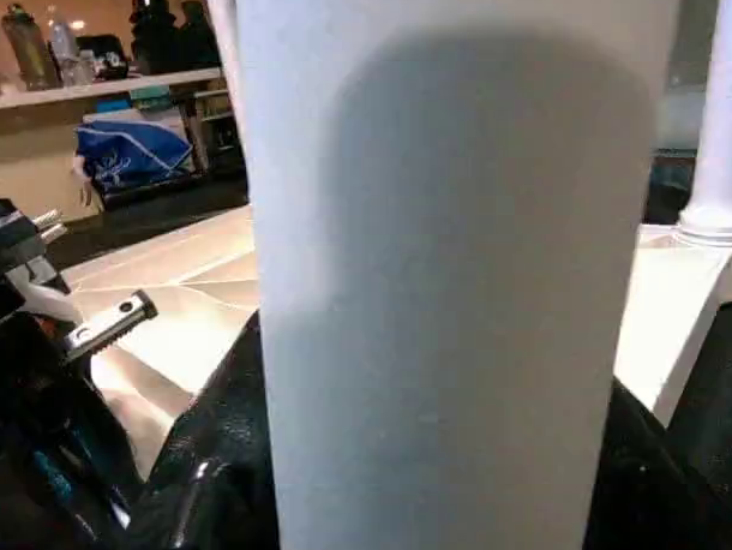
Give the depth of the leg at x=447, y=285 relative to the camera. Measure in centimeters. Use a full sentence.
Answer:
In this image, the depth of the leg at x=447, y=285 is roughly 5 centimeters.
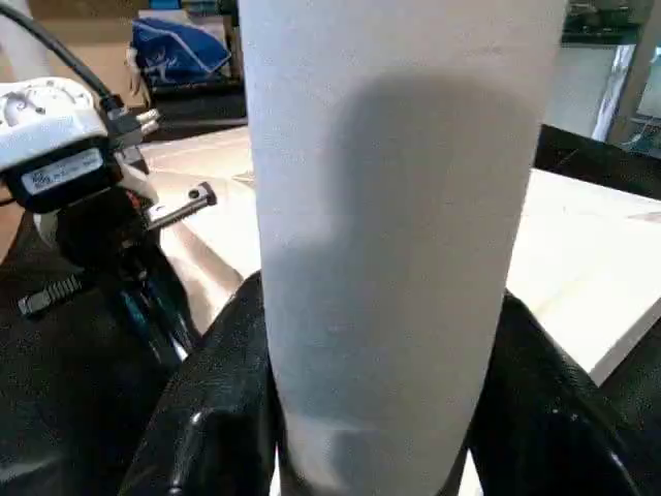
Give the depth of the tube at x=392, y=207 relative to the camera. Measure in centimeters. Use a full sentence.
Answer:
In this image, the depth of the tube at x=392, y=207 is roughly 5 centimeters.
